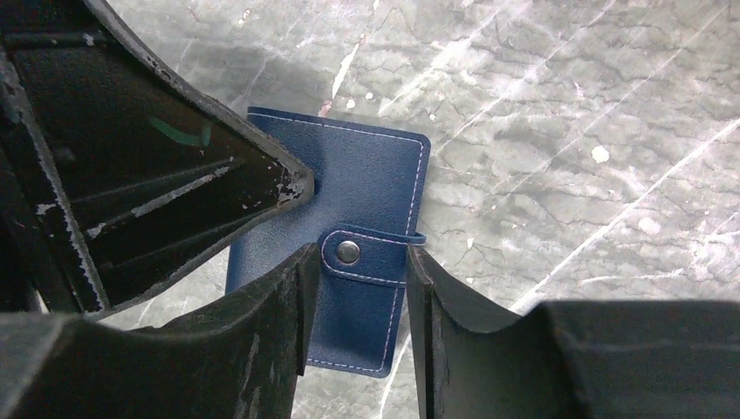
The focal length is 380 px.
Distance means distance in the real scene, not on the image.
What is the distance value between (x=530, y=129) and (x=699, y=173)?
0.078 metres

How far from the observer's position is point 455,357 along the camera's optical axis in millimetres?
65

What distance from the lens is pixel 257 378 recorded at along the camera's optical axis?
7.8cm

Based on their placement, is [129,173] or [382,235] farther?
[382,235]

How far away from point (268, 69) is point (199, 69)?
3.1 centimetres

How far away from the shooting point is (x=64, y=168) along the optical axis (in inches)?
3.35

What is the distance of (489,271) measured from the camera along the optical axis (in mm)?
173

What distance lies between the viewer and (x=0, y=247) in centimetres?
7.6

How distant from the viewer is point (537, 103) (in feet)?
0.536

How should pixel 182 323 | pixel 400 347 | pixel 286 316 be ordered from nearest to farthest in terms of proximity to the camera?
pixel 182 323 < pixel 286 316 < pixel 400 347

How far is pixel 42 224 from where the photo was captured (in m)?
0.075

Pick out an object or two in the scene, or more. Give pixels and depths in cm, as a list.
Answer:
- grey marble table (566, 131): 16.5 cm

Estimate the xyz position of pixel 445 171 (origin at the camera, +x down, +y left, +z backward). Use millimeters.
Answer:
(-16, -30, -168)

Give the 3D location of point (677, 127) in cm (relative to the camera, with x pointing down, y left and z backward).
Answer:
(-3.5, -13.1, -16.3)

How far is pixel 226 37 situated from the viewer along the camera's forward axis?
16.3 cm

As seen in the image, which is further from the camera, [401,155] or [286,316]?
[401,155]

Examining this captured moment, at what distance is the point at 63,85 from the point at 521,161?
6.17 inches
